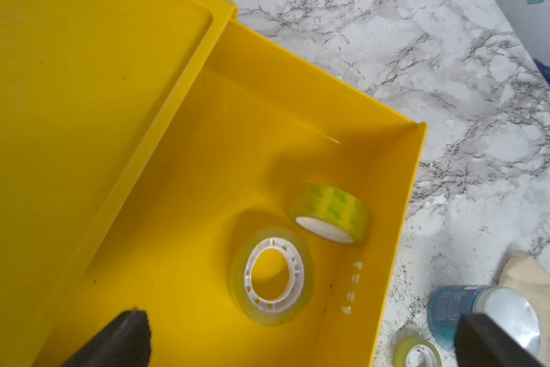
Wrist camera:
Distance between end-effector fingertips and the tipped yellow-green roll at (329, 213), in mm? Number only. 93
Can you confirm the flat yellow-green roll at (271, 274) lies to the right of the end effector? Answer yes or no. No.
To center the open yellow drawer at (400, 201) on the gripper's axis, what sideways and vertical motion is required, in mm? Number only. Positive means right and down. (52, 24)
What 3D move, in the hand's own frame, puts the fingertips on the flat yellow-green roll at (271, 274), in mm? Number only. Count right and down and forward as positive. (-17, 69, 80)
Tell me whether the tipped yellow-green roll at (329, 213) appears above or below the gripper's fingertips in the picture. Above.
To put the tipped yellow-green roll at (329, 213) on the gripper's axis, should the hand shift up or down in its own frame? down
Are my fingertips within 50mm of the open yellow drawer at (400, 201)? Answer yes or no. No.
